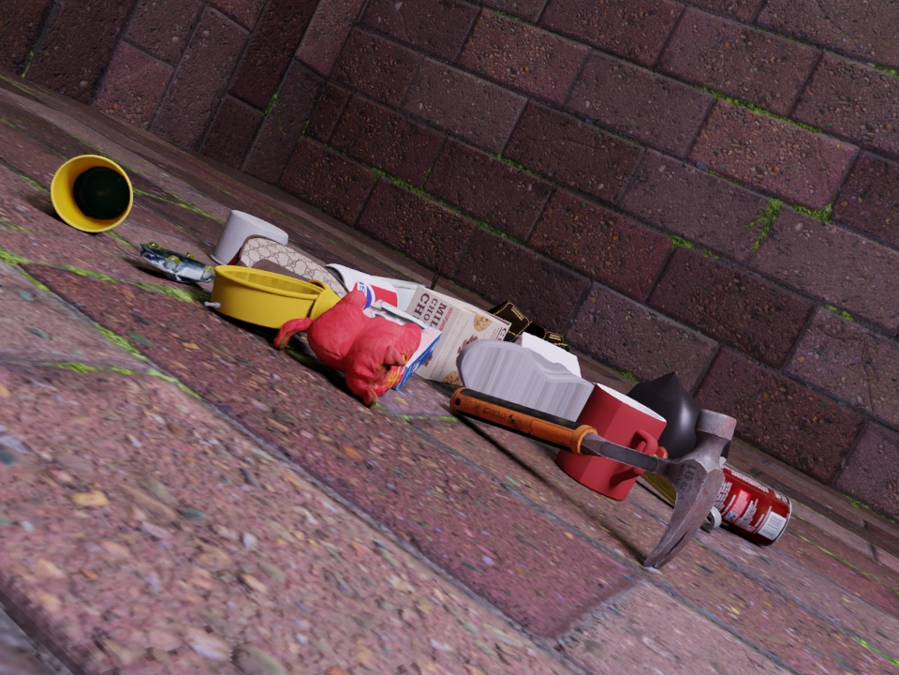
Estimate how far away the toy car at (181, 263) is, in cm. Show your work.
Opposite edges: (139, 252), (213, 276)
Physical span parallel to the image plane ≈ 7.9 cm
Span in pixels = sqrt((213 - 139)^2 + (276 - 252)^2) = 78 px
Focal length ≈ 860 px
Distance = focal length * physical span / span in pixels = 860 * 7.9 / 78 = 87.1 cm
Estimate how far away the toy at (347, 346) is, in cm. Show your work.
Opposite edges: (285, 322), (389, 388)
Physical span parallel to the image plane ≈ 11.3 cm
Span in pixels = sqrt((389 - 285)^2 + (388 - 322)^2) = 123 px
Distance = focal length * physical span / span in pixels = 860 * 11.3 / 123 = 79.0 cm
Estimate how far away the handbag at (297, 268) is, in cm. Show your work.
Opposite edges: (245, 238), (338, 300)
Physical span parallel to the image plane ≈ 12.9 cm
Span in pixels = sqrt((338 - 245)^2 + (300 - 238)^2) = 112 px
Distance = focal length * physical span / span in pixels = 860 * 12.9 / 112 = 99.1 cm
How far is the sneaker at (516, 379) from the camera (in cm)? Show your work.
Opposite edges: (458, 355), (589, 397)
Physical span parallel to the image plane ≈ 17.1 cm
Span in pixels = sqrt((589 - 458)^2 + (397 - 355)^2) = 138 px
Distance = focal length * physical span / span in pixels = 860 * 17.1 / 138 = 106.6 cm
